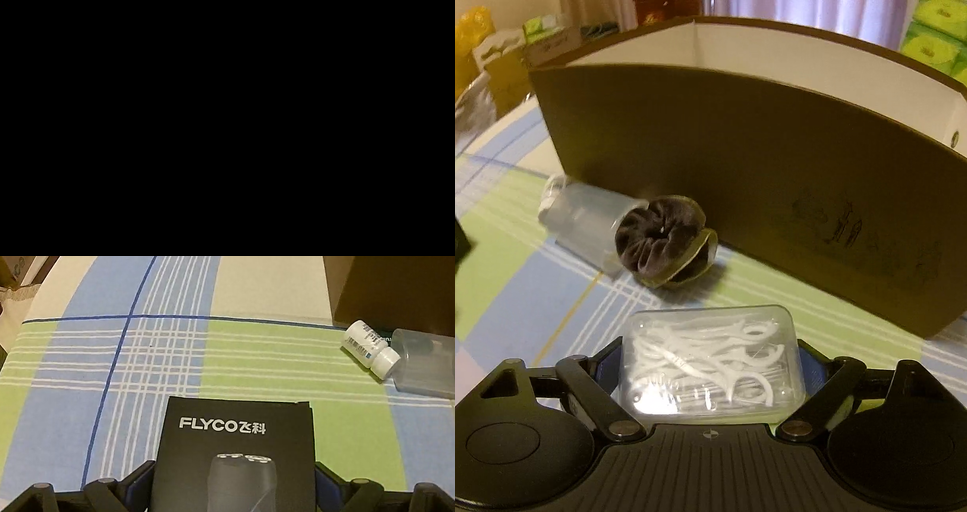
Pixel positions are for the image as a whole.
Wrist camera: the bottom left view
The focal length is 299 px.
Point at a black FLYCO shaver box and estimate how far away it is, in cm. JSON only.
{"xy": [236, 462], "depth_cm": 11.6}
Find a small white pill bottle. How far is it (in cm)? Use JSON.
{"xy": [370, 348], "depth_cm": 21.5}
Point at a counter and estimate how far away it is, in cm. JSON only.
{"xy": [164, 297], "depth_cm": 26.4}
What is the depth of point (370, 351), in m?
0.22
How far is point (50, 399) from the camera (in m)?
0.21
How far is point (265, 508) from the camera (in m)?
0.11
